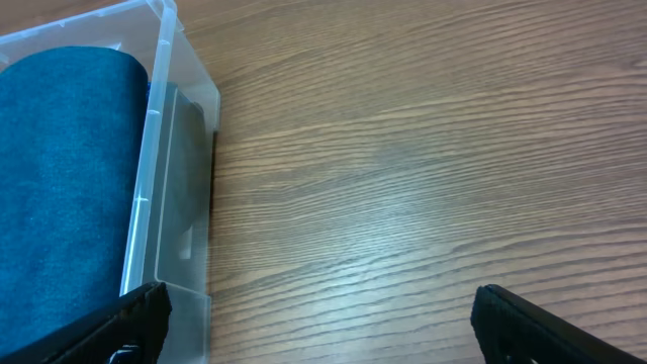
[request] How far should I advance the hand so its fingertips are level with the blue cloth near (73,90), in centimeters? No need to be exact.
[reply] 22 centimeters.
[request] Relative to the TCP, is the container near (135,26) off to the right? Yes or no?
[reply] No.
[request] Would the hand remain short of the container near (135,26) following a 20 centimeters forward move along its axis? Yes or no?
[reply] Yes.
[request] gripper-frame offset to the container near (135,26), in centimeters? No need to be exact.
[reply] Left 21 centimeters, then up 8 centimeters, then forward 33 centimeters.
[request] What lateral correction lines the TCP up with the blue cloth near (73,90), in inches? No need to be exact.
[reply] Left 9 inches.
